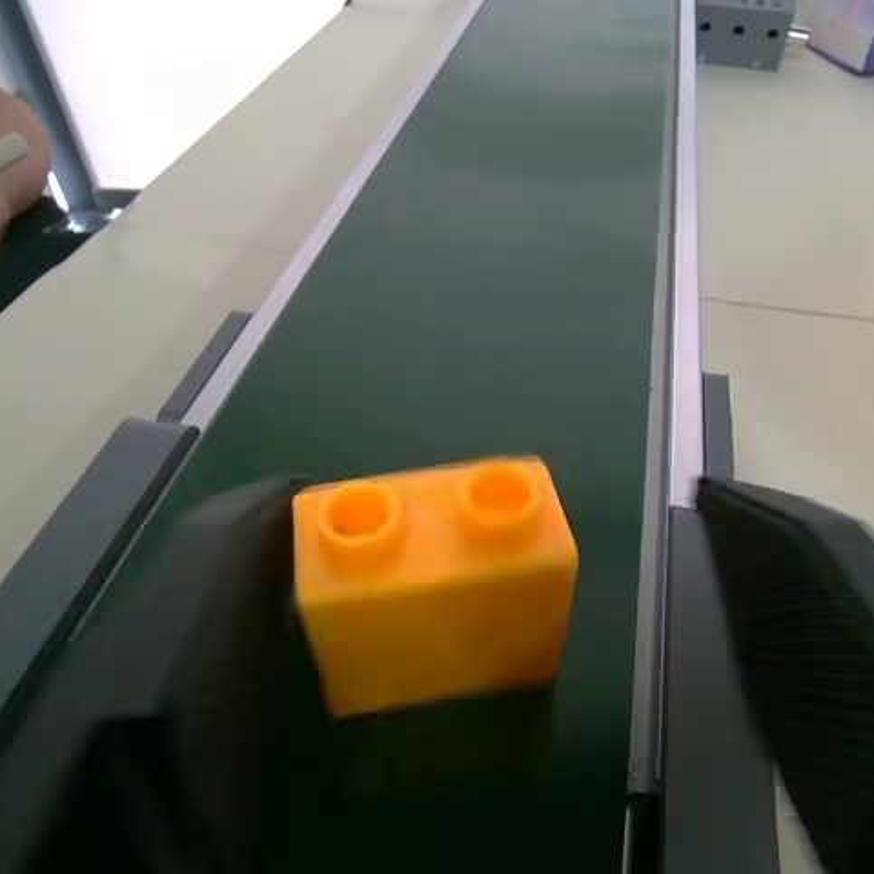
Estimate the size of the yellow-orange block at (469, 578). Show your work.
Real size ≈ 3.3 cm
Edges: (298, 607), (578, 561)
Size in the image = sqrt((578 - 298)^2 + (607 - 561)^2) = 284 px
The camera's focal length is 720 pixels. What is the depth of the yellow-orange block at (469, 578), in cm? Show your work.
Distance = focal length * real size / size in the image = 720 * 3.3 / 284 = 8.4 cm
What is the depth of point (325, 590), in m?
0.082
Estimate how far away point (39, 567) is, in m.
0.107
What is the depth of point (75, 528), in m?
0.112
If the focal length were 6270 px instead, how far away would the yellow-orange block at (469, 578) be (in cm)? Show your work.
Distance = focal length * real size / size in the image = 6270 * 3.3 / 284 = 72.9 cm
